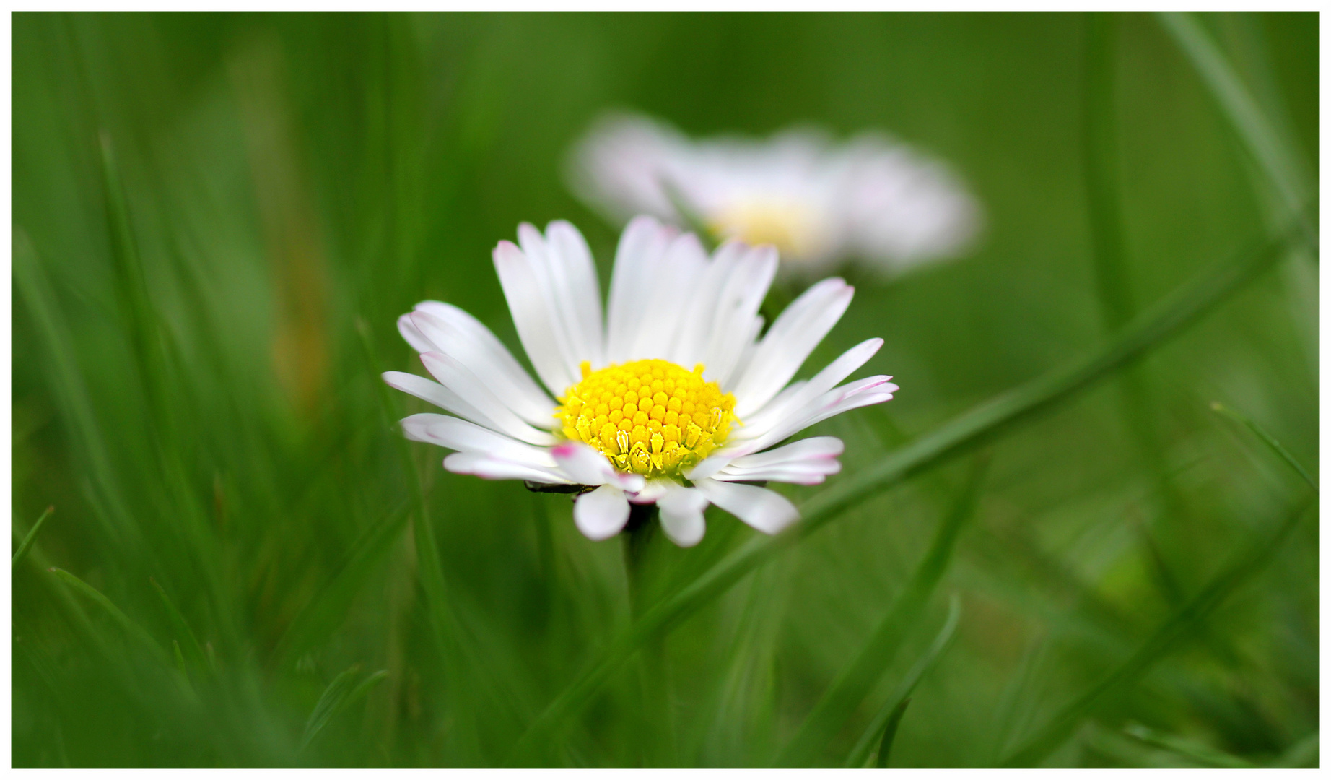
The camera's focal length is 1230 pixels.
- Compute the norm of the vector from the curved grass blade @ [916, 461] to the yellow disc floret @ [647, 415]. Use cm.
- about 1.3 cm
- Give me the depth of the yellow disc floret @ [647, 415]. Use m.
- about 0.054 m
